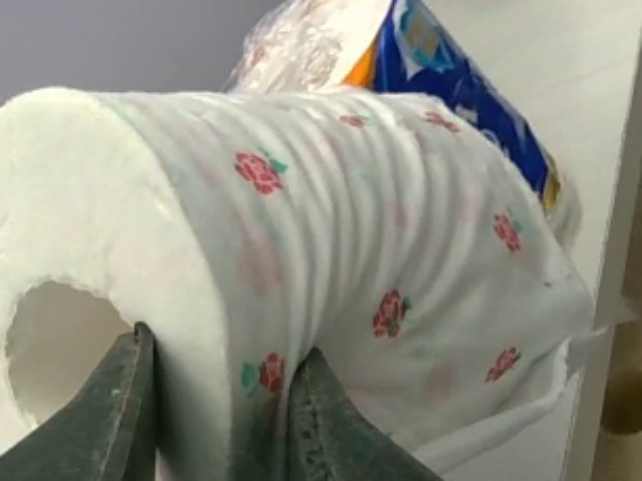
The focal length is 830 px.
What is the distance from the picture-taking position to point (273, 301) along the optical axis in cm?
13.5

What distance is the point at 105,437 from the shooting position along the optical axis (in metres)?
0.096

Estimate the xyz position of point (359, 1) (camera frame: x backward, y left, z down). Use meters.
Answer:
(-0.294, -0.013, -0.084)

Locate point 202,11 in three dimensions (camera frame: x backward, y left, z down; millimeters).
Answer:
(-646, 94, -180)

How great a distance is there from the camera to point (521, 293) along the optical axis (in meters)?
0.184

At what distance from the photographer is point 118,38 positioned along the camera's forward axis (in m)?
0.576

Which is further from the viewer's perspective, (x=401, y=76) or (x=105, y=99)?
(x=401, y=76)

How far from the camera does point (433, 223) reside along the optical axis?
0.568ft

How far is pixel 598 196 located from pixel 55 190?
0.772ft

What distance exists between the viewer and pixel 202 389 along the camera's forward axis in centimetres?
13.0

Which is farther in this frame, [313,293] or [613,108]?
[613,108]

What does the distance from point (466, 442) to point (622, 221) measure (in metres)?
0.171

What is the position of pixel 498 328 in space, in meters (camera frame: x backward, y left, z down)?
(-0.178, -0.037, 0.019)

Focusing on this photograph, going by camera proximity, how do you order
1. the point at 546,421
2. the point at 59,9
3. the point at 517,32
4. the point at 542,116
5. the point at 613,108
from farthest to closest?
the point at 59,9, the point at 517,32, the point at 542,116, the point at 613,108, the point at 546,421

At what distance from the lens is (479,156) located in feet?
0.644

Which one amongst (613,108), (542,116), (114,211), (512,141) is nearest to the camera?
(114,211)

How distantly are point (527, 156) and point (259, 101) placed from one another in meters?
0.167

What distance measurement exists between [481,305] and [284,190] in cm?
5.4

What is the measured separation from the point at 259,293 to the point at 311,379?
0.017 metres

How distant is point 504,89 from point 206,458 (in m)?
0.322

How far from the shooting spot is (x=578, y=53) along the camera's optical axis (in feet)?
1.293

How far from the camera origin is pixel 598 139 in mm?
345

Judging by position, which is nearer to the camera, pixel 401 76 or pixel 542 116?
pixel 401 76
